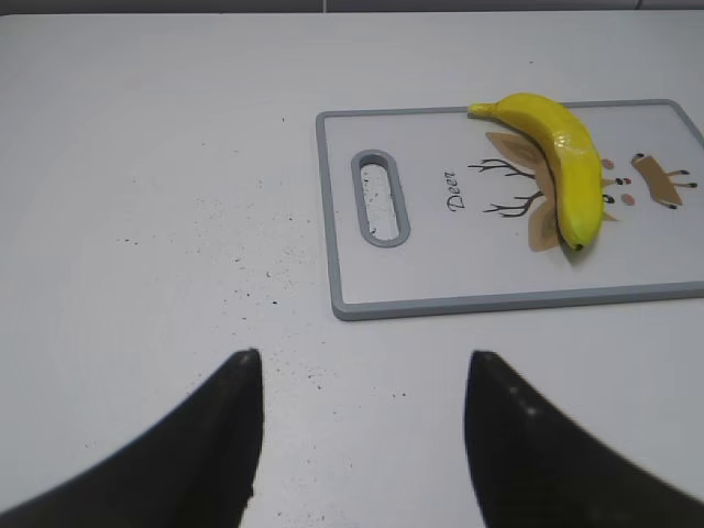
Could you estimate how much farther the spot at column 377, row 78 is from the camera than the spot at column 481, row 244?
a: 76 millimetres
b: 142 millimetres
b: 142 millimetres
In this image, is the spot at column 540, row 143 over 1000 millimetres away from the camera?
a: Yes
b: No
b: No
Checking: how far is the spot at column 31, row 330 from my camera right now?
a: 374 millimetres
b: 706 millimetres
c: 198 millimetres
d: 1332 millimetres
a: 374 millimetres
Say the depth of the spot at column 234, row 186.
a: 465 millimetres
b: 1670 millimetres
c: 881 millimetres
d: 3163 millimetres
a: 465 millimetres
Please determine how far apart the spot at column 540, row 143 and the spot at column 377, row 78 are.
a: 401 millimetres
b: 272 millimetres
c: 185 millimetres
c: 185 millimetres
